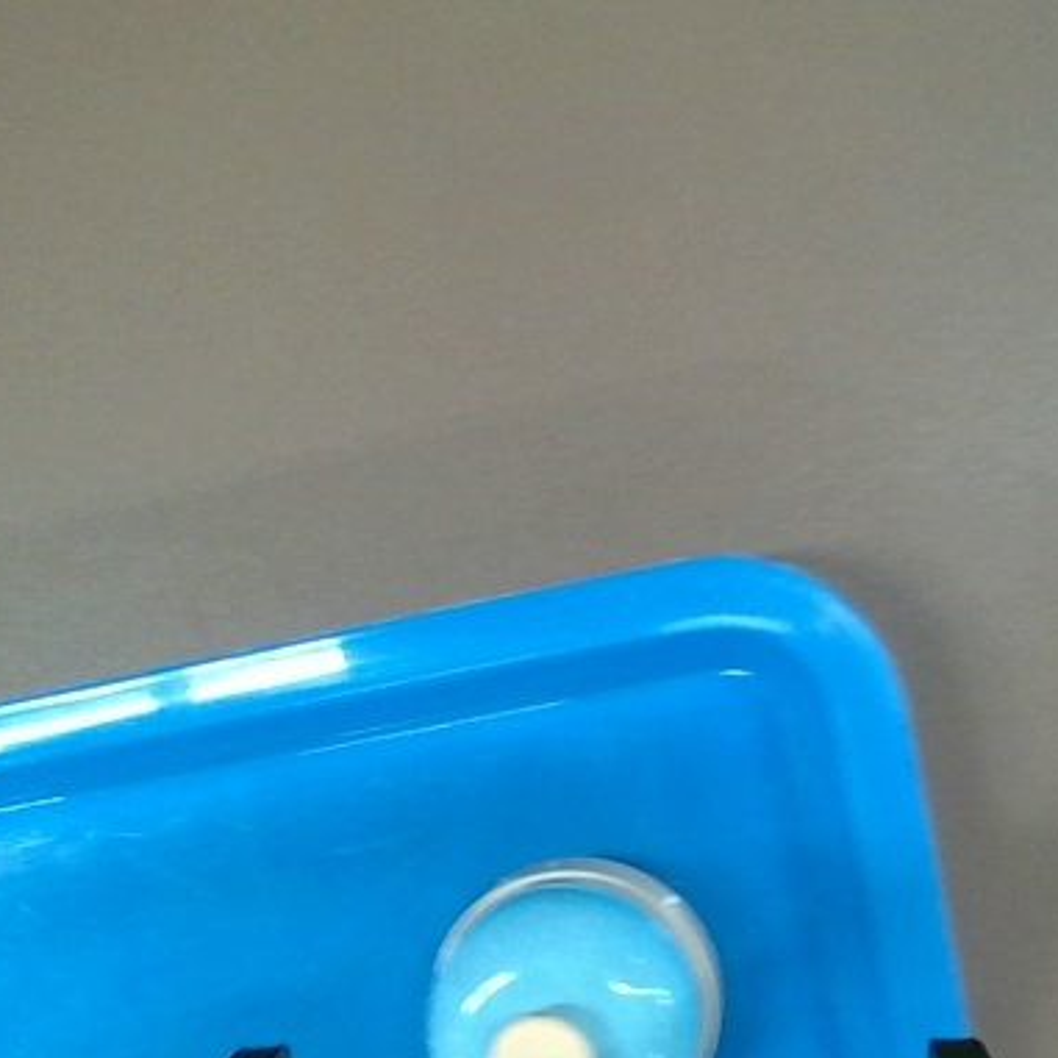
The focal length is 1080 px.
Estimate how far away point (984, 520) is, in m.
0.240
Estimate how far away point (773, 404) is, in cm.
24.4
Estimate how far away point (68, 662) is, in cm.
26.4
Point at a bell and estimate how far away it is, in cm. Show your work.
Pixel: (576, 1012)
Edge pixels: (429, 1013), (720, 1013)
Span in pixels = 720 - 429 = 291 px
True span ~ 6.3 cm
Depth = focal length * true span / span in pixels = 1080 * 6.3 / 291 = 23.4 cm
